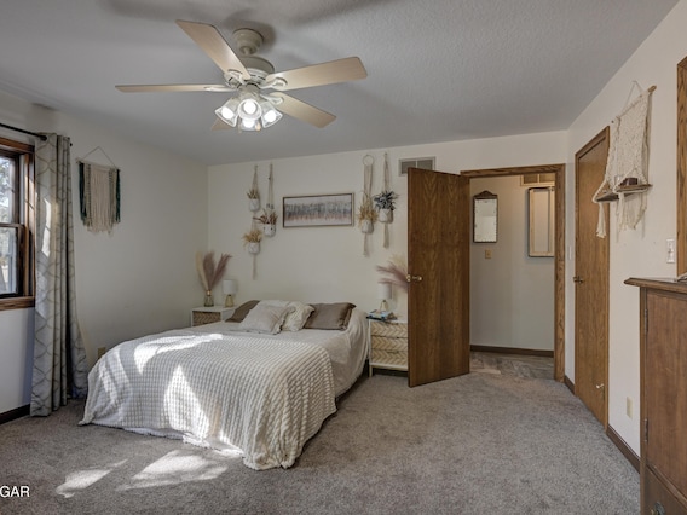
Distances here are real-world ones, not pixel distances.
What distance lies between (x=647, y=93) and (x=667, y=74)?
15cm

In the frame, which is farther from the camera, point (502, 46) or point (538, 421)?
point (538, 421)

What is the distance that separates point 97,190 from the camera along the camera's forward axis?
3335 mm

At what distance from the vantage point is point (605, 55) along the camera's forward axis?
2.26 metres

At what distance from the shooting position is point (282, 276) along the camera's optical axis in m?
4.59

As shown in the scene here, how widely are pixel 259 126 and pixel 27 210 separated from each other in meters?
2.13

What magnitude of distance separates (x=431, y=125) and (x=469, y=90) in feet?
2.47

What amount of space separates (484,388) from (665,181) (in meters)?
2.25

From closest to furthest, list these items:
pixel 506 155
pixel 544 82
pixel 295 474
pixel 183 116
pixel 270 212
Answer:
pixel 295 474 → pixel 544 82 → pixel 183 116 → pixel 506 155 → pixel 270 212

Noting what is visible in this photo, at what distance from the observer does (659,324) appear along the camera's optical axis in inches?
49.9

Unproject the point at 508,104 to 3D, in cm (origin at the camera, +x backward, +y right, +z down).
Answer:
(-298, 129, -121)

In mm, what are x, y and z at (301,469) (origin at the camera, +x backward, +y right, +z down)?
(-2113, -241, 1213)

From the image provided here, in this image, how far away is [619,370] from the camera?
242 centimetres

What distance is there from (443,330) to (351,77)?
2.68m

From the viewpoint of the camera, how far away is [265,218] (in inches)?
181

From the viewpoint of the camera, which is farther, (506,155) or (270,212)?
(270,212)

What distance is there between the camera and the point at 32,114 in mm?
2811

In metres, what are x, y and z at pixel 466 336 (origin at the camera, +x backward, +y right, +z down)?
(-3.90, 1.26, 0.82)

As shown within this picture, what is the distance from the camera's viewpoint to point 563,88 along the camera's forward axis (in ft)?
8.89

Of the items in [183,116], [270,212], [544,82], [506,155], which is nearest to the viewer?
[544,82]

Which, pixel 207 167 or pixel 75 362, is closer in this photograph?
pixel 75 362

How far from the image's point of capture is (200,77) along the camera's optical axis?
2.45 metres

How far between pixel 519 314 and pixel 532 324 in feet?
0.60
